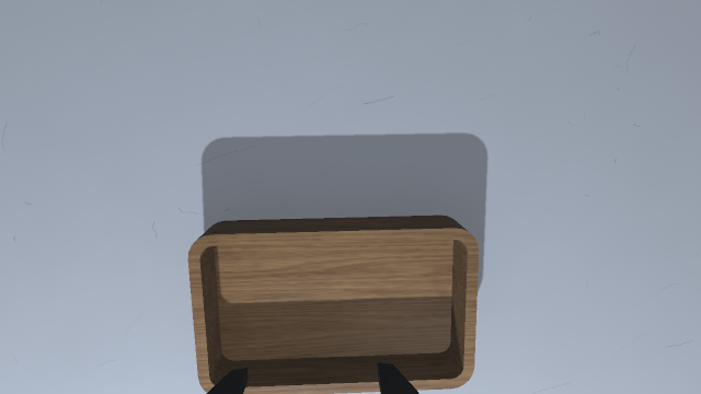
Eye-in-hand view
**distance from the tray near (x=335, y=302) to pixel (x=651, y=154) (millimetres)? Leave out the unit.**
216

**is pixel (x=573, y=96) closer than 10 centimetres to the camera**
No.

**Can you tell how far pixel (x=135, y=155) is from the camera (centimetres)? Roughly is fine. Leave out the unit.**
26

